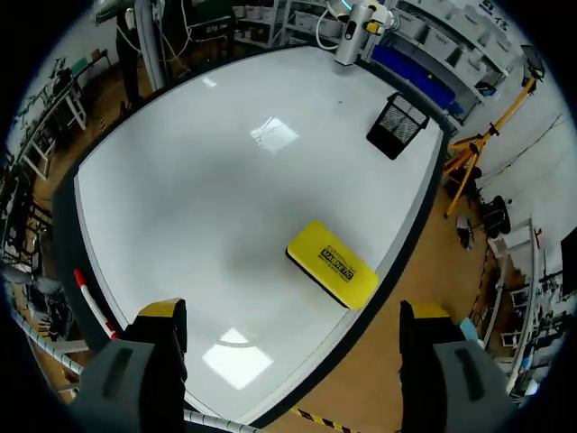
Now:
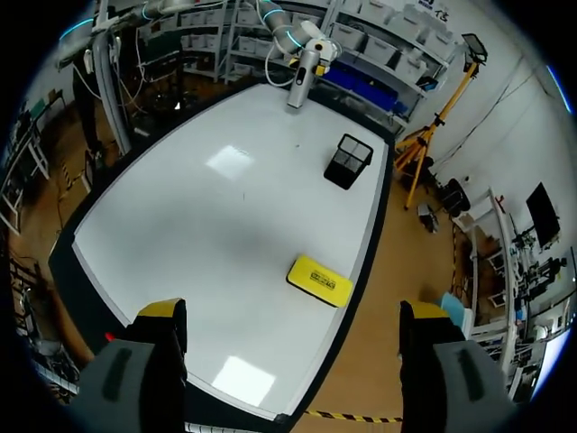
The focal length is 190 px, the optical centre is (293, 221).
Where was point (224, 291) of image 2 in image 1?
[201, 248]
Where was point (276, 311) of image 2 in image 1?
[261, 292]
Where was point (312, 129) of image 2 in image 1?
[360, 92]
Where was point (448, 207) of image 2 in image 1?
[488, 225]
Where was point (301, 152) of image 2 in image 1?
[343, 109]
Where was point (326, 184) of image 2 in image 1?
[368, 148]
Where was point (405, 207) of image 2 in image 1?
[445, 214]
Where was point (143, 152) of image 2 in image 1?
[166, 93]
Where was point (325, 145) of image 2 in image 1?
[371, 109]
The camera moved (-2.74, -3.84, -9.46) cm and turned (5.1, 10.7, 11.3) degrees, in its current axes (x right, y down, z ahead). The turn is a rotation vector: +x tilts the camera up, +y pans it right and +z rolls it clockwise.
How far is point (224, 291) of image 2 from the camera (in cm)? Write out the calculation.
Match in image 1: (201, 248)
Lens distortion: too large to triangulate
Depth ≈ 27.6 cm
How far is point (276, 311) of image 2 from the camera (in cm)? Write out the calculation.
Match in image 1: (261, 292)
Lens distortion: too large to triangulate
Depth ≈ 28.1 cm
